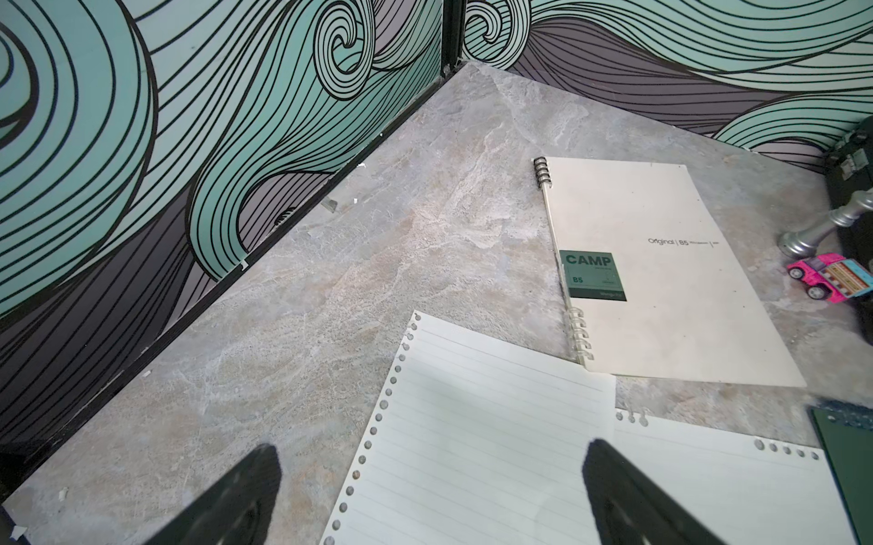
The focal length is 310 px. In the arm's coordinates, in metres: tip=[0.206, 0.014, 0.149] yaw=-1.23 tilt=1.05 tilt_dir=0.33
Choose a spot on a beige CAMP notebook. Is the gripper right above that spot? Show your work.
Beige CAMP notebook: pixel (668, 314)
Where the gripper would land: (426, 474)
Error right in the picture ≈ 0.226 m
Error up in the picture ≈ 0.118 m
Picture right, in the arm's axes = (cos(yaw), sin(yaw)) = (cos(-1.23), sin(-1.23)) = (0.334, -0.942)
Picture up, in the arm's axes = (-sin(yaw), cos(yaw)) = (0.942, 0.334)
Move = error right × picture right + error up × picture up = 0.226 × (0.334, -0.942) + 0.118 × (0.942, 0.334) = (0.187, -0.173) m
Goal = tip + move = (0.206, 0.014) + (0.187, -0.173) = (0.393, -0.159) m
Length of the move = √(0.187² + (-0.173)²) = 0.255 m
Lined up (within 0.02 m)? 0.255 ≥ 0.02, so no
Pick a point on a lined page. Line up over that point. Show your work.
Lined page: pixel (489, 417)
Where the gripper would land: (426, 474)
Error right in the picture ≈ 0.049 m
Error up in the picture ≈ 0.036 m
Picture right, in the arm's axes = (cos(yaw), sin(yaw)) = (cos(-1.23), sin(-1.23)) = (0.334, -0.942)
Picture up, in the arm's axes = (-sin(yaw), cos(yaw)) = (0.942, 0.334)
Move = error right × picture right + error up × picture up = 0.049 × (0.334, -0.942) + 0.036 × (0.942, 0.334) = (0.050, -0.034) m
Goal = tip + move = (0.206, 0.014) + (0.050, -0.034) = (0.256, -0.020) m
Length of the move = √(0.050² + (-0.034)²) = 0.060 m
Already lined up (within 0.02 m)? 0.060 ≥ 0.02, so no
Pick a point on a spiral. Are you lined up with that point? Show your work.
Spiral: pixel (343, 25)
Where the gripper would land: (426, 474)
Error right in the picture ≈ -0.099 m
Error up in the picture ≈ 0.420 m
Picture right, in the arm's axes = (cos(yaw), sin(yaw)) = (cos(-1.23), sin(-1.23)) = (0.334, -0.942)
Picture up, in the arm's axes = (-sin(yaw), cos(yaw)) = (0.942, 0.334)
Move = error right × picture right + error up × picture up = -0.099 × (0.334, -0.942) + 0.420 × (0.942, 0.334) = (0.363, 0.234) m
Goal = tip + move = (0.206, 0.014) + (0.363, 0.234) = (0.569, 0.248) m
Length of the move = √(0.363² + 0.234²) = 0.432 m
Lined up (within 0.02 m)? 0.432 ≥ 0.02, so no
